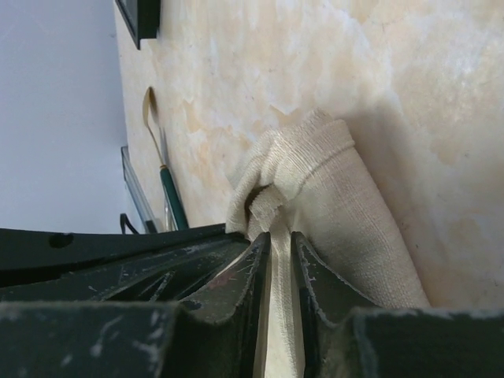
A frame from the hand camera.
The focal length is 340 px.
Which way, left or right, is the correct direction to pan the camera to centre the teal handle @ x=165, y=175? left
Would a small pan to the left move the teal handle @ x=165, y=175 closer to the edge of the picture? no
